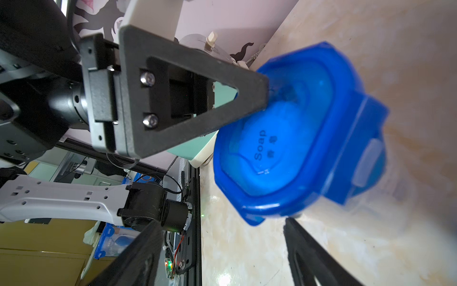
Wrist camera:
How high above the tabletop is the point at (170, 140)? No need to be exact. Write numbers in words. eighteen centimetres
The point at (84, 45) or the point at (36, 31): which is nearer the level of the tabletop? the point at (84, 45)
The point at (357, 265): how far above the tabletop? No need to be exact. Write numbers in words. zero centimetres
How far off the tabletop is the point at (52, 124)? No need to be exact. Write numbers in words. twenty-six centimetres
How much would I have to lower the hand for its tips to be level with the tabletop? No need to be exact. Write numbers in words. thirteen centimetres
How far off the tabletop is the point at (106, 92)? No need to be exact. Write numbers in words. twenty-two centimetres
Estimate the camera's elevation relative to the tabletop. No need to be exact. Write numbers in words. twenty centimetres
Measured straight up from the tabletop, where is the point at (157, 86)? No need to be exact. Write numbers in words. nineteen centimetres
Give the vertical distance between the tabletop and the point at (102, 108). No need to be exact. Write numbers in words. twenty-two centimetres
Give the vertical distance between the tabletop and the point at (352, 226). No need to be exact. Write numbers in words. zero centimetres
